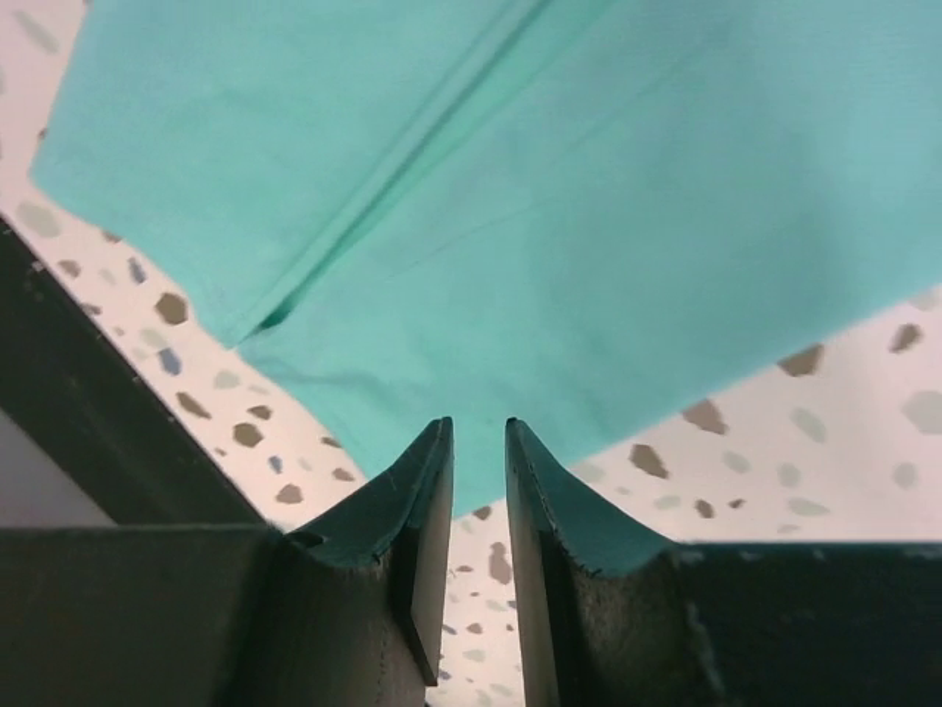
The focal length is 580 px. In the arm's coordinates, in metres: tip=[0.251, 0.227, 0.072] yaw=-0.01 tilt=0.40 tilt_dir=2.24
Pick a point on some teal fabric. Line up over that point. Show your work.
Teal fabric: at (674, 190)
Where the gripper would land: (527, 314)
Offset right in the image ≈ 0.042 m
Offset up in the image ≈ 0.047 m
Image right, in the arm's axes = (cos(yaw), sin(yaw)) = (cos(-0.01), sin(-0.01)) = (1.000, -0.010)
Image up, in the arm's axes = (-sin(yaw), cos(yaw)) = (0.010, 1.000)
Move = offset right × image right + offset up × image up = 0.042 × (1.000, -0.010) + 0.047 × (0.010, 1.000) = (0.042, 0.047) m
New position = tip + move = (0.251, 0.227) + (0.042, 0.047) = (0.293, 0.274) m
Distance to move = √(0.042² + 0.047²) = 0.063 m
Lined up before moving (within 0.02 m)? 0.063 ≥ 0.02, so no
